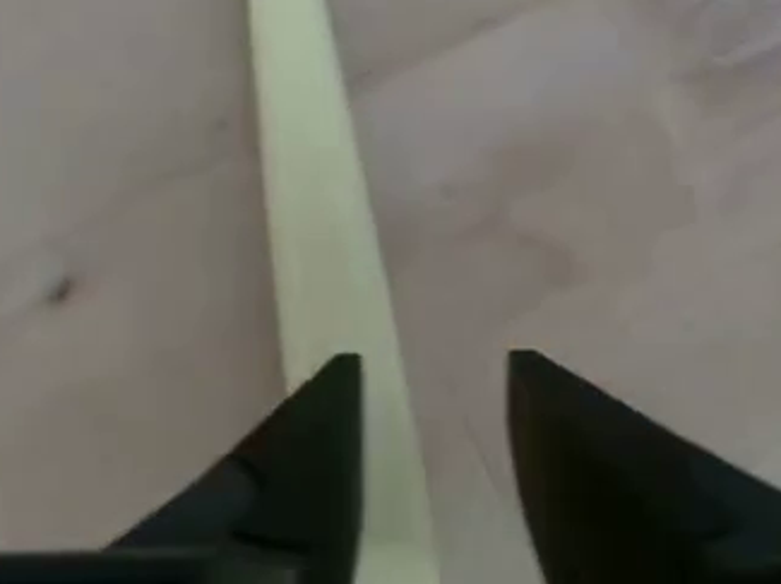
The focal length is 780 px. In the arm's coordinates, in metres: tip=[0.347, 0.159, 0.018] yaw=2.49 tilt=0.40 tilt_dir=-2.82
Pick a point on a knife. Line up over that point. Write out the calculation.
Knife: at (328, 195)
Spot straight below the gripper: (381, 350)
Gap right in the picture ≈ -0.010 m
Gap up in the picture ≈ 0.026 m
Picture right, in the arm's axes = (cos(yaw), sin(yaw)) = (cos(2.49), sin(2.49)) = (-0.795, 0.606)
Picture up, in the arm's axes = (-sin(yaw), cos(yaw)) = (-0.606, -0.795)
Move = gap right × picture right + gap up × picture up = -0.010 × (-0.795, 0.606) + 0.026 × (-0.606, -0.795) = (-0.008, -0.027) m
Goal = tip + move = (0.347, 0.159) + (-0.008, -0.027) = (0.339, 0.132) m
Length of the move = √((-0.008)² + (-0.027)²) = 0.028 m
Lined up to begin with (within 0.02 m)? 0.028 ≥ 0.02, so no
